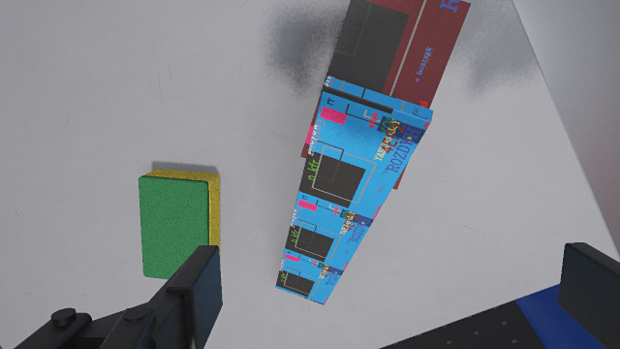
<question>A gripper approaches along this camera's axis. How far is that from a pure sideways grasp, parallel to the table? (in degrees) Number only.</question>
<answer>74</answer>
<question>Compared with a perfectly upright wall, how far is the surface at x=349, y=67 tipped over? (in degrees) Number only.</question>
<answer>90</answer>
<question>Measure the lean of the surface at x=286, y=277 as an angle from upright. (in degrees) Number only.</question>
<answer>51</answer>
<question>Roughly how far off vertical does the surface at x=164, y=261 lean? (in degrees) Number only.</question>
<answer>90</answer>
